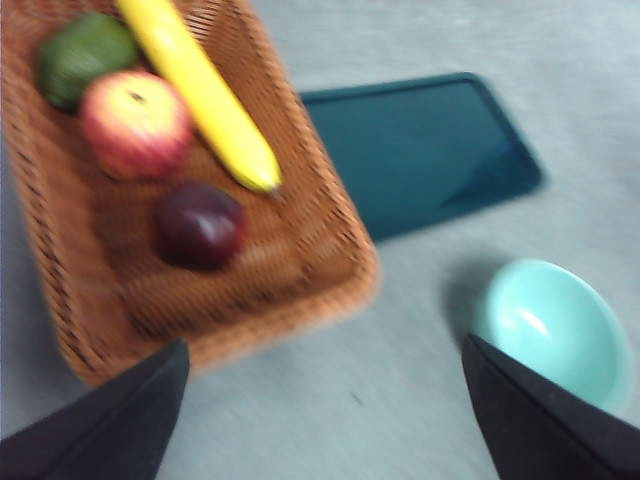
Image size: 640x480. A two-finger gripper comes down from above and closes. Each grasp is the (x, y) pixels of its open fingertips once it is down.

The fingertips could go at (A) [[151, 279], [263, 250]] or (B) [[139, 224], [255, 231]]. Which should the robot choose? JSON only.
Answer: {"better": "B", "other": "slips"}

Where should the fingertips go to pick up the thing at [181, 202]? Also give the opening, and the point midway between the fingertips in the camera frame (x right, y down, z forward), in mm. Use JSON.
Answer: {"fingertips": [[133, 221], [259, 242]], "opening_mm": 83, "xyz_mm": [-88, -6, 310]}

